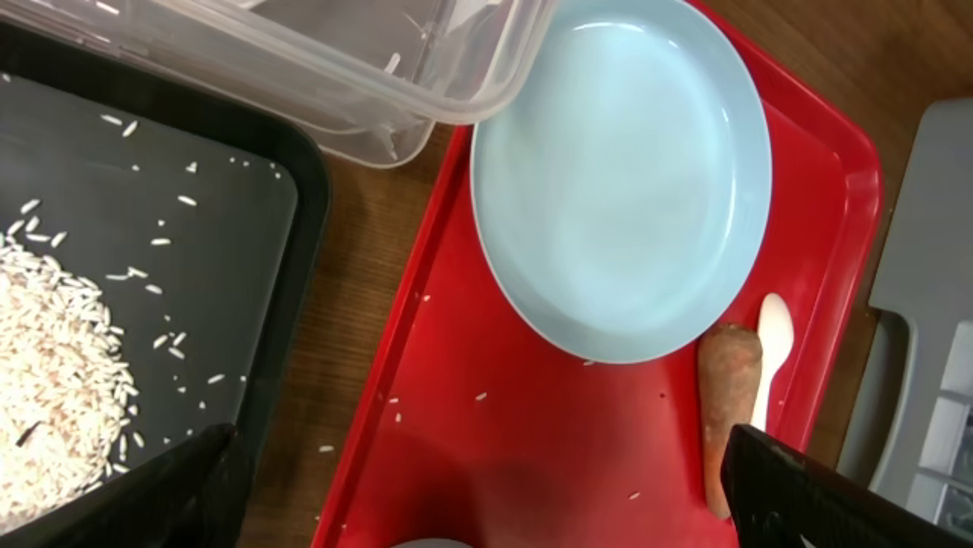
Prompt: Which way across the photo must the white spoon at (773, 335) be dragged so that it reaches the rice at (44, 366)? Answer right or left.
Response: left

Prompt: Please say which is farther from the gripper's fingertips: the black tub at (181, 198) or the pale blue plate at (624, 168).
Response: the pale blue plate

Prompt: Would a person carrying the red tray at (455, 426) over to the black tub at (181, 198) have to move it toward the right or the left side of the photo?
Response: left

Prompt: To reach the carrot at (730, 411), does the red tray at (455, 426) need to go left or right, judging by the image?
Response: right

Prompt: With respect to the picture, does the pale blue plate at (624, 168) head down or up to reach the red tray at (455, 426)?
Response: down

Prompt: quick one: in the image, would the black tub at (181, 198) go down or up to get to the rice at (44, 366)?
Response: down

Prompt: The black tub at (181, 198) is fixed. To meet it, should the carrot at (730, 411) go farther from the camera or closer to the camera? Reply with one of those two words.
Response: closer

